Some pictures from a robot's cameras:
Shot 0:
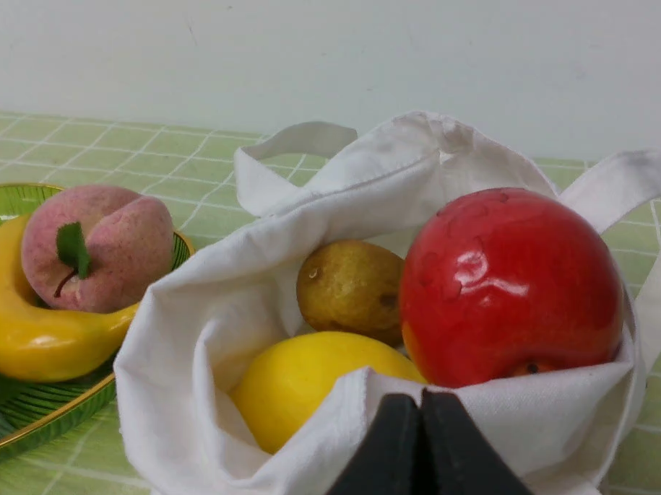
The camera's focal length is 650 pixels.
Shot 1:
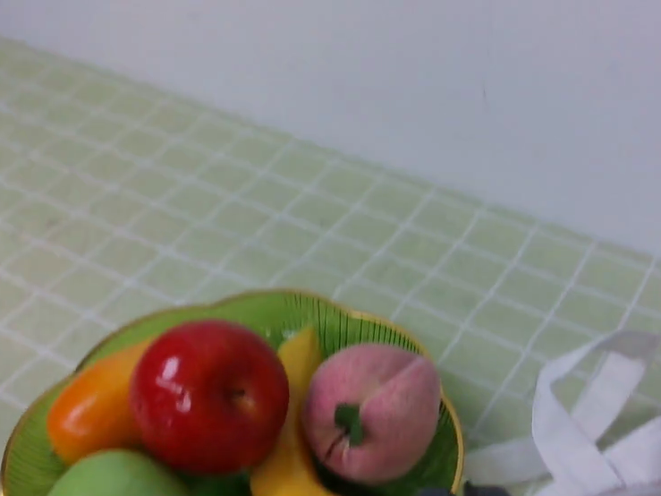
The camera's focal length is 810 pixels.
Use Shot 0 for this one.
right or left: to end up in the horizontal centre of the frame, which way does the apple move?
left

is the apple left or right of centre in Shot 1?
left

